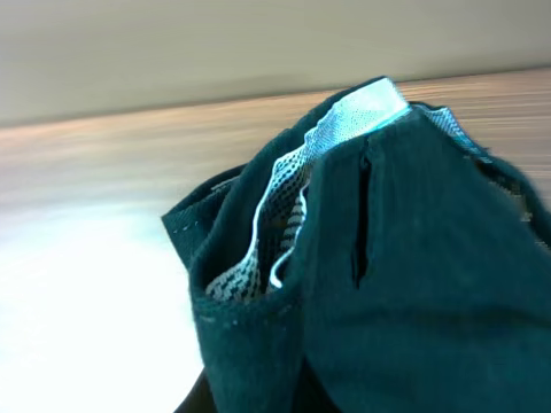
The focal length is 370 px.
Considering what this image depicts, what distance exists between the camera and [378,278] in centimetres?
21.6

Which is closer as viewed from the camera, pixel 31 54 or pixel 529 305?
pixel 529 305

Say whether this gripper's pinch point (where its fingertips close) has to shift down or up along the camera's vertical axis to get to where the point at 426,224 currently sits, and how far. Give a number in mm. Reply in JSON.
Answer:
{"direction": "up", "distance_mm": 24}

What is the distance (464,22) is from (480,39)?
26 mm

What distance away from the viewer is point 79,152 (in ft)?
1.197

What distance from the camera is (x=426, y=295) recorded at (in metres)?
0.208

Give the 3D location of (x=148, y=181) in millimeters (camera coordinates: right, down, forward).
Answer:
(-117, -23, 340)

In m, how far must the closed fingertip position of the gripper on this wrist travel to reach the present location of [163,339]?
0.224

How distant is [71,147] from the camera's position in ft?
1.209

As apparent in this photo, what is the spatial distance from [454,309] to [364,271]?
0.165ft

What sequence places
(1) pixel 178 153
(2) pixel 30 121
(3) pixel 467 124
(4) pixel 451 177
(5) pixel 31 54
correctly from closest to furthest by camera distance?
1. (4) pixel 451 177
2. (5) pixel 31 54
3. (3) pixel 467 124
4. (1) pixel 178 153
5. (2) pixel 30 121

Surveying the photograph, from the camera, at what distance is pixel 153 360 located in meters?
0.286

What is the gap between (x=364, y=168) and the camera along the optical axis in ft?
0.787

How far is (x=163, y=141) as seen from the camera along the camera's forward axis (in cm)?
35.0

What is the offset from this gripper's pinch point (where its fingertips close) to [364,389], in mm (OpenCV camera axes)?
(51, 64, 105)

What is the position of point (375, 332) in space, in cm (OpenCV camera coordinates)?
(5.5, 6.9, 20.7)

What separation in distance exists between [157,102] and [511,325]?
1.041ft

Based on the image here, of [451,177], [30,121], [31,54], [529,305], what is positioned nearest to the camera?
[529,305]

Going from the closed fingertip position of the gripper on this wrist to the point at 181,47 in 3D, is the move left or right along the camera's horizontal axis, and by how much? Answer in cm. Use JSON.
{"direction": "left", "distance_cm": 6.5}

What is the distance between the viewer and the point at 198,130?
1.139ft

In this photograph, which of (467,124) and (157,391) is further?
(467,124)

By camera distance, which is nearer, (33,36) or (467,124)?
(33,36)

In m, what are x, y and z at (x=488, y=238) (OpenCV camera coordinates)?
(0.121, 0.018, 0.214)

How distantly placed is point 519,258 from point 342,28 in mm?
178

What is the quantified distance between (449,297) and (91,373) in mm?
269

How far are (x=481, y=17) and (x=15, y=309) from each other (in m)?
0.427

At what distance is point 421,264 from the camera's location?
0.214m
